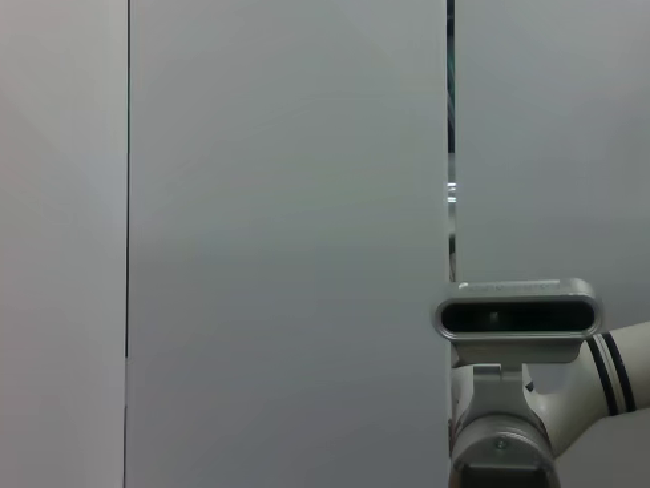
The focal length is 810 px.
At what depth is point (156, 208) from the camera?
94.9 centimetres

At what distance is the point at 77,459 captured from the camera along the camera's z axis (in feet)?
2.747

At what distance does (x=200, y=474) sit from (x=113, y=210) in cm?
31.4

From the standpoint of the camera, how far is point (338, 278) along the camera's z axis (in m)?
0.909

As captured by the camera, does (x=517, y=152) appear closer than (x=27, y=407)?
No

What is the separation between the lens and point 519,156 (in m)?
0.981

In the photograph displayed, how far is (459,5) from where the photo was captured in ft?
3.242

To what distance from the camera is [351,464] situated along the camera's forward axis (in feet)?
2.958

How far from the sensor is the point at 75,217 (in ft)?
2.755

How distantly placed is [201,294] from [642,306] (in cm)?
52.0

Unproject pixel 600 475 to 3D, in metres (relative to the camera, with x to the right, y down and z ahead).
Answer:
(0.340, 0.287, 1.030)

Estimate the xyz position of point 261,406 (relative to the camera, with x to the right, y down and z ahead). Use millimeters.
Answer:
(-72, 183, 917)

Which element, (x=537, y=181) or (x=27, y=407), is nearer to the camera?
(x=27, y=407)

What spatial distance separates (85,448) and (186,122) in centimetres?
38.0

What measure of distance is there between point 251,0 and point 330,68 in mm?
128

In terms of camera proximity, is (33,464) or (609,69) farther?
(609,69)

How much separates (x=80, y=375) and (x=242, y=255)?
8.59 inches

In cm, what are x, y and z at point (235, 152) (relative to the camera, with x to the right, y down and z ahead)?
(-10.4, -10.7, 93.7)

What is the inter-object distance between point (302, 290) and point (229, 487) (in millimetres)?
235

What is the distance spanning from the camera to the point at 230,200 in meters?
0.935

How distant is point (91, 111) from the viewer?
2.915 ft
